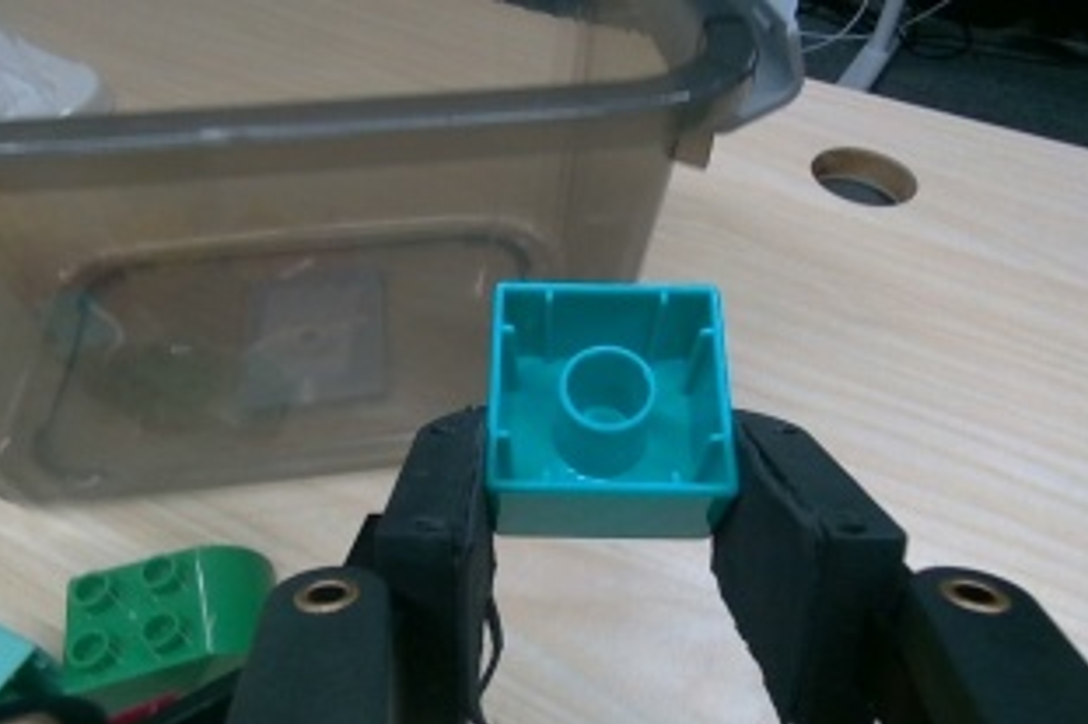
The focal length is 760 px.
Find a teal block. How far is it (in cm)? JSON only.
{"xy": [610, 463], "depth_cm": 9.5}
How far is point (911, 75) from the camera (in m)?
1.787
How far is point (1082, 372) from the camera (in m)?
0.284
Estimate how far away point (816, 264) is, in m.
0.320
